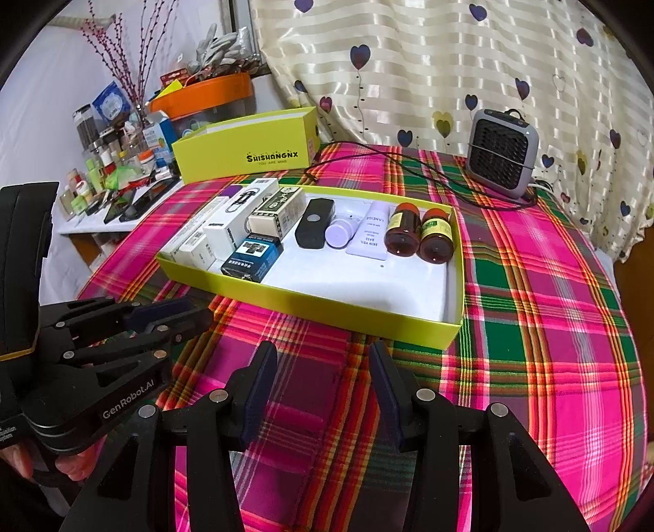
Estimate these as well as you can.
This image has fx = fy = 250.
The actual distance between the spot at (130,342) and the yellow-green tray @ (327,305) is close to 126mm.
The z-distance from the camera to the spot at (176,404) is 149mm.
The camera sees the yellow-green tray @ (327,305) at a depth of 171mm.
From the viewpoint of this photo, the spot at (240,180) is 408mm away.
Along the camera's viewing axis, the spot at (130,342) is 99mm out.
By my estimate, the spot at (510,275) is 207mm from the camera.
For the spot at (351,312) versus the spot at (297,424), the deeper object is the spot at (351,312).
